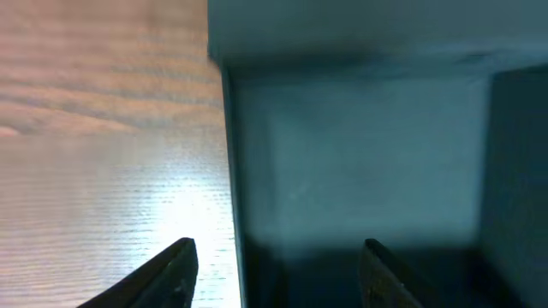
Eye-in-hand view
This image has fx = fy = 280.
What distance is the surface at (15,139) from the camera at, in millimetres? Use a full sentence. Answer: The surface at (15,139) has a depth from the camera of 186mm.
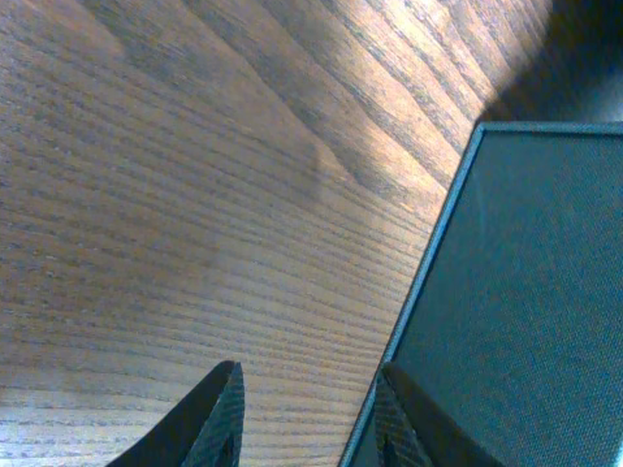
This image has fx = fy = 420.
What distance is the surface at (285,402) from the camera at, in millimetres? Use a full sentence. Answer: The surface at (285,402) has a depth from the camera of 148mm.
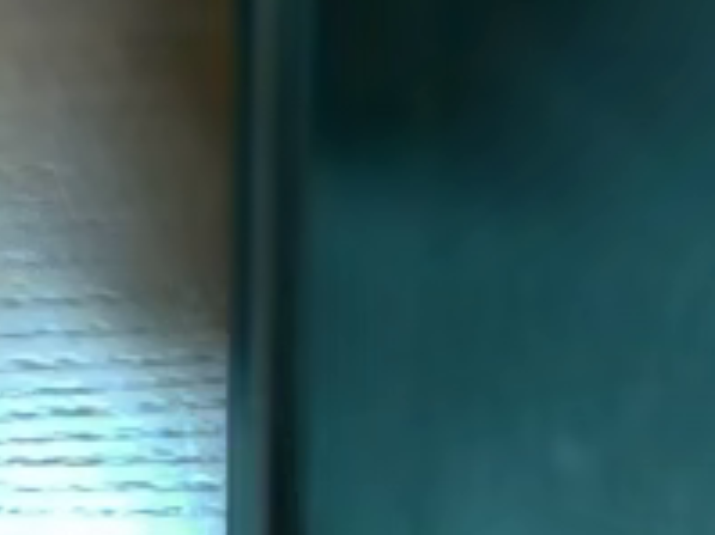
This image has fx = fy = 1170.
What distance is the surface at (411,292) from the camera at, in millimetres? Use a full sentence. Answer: The surface at (411,292) has a depth from the camera of 147mm.
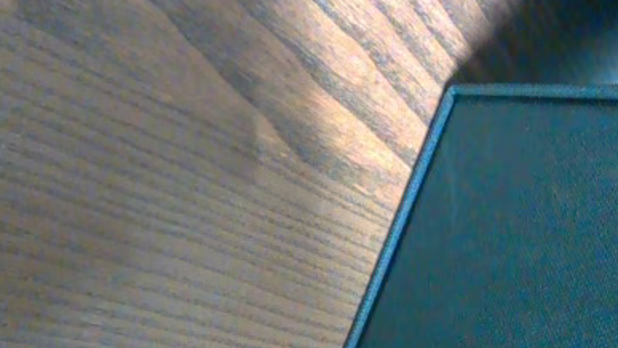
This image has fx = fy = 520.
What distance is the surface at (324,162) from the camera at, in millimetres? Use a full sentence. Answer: The surface at (324,162) has a depth from the camera of 152mm.
